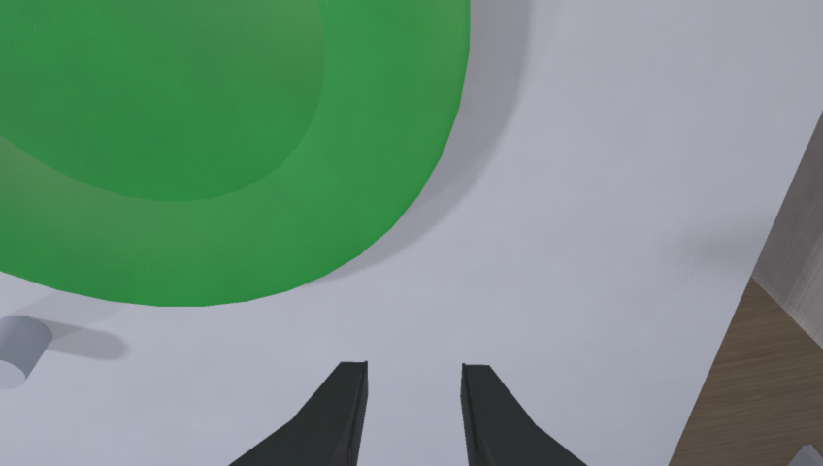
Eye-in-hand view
The gripper needs to line up with the cap at (x=20, y=349); what side-to-side move does that take (cm)? Answer in JSON. Count right as positive.
Answer: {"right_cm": -19.1}
what's the in-plane offset to the plate at (x=215, y=139) from the tool tip's line
In cm, please. Answer in JSON. Count right and up as positive.
Answer: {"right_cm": -8.0, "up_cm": 4.3}
Quick sanity check: is the spot at (x=170, y=183) closer than 6.9 centimetres to the end effector tips? Answer in JSON.
Answer: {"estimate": false}
does the gripper need to shift right to line up with the spot at (x=98, y=87)
Answer in JSON.
Answer: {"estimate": false}
Would moving the gripper 20 centimetres in its pointing direction leave it still before the plate at (x=215, y=139)? Answer in JSON.
Answer: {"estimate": false}
